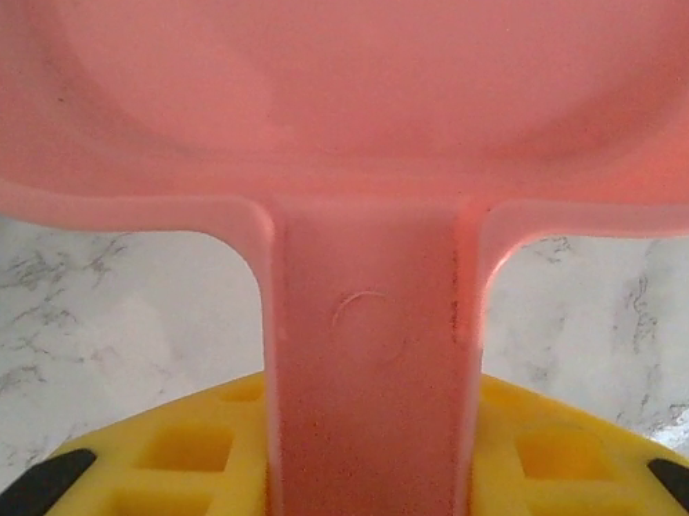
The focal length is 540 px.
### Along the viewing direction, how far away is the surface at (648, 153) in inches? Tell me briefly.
3.3 inches, roughly.

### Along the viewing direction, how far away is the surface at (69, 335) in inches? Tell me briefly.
11.7 inches, roughly.

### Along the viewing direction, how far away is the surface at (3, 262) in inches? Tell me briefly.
12.0 inches, roughly.

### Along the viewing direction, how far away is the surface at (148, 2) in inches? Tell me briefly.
3.3 inches, roughly.

